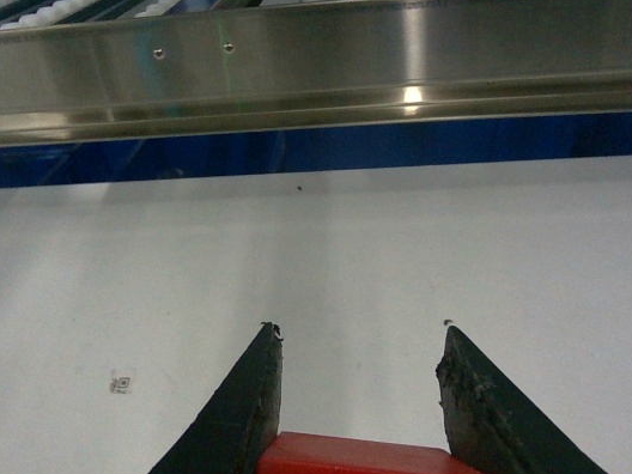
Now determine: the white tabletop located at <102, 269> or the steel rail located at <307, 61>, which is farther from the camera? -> The white tabletop.
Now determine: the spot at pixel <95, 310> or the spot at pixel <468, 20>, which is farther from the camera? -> The spot at pixel <95, 310>.
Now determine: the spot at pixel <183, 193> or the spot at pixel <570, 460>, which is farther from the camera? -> The spot at pixel <183, 193>.
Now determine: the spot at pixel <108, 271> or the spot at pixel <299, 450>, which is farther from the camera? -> The spot at pixel <108, 271>.
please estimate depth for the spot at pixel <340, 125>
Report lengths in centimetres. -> Roughly 40.6 cm.
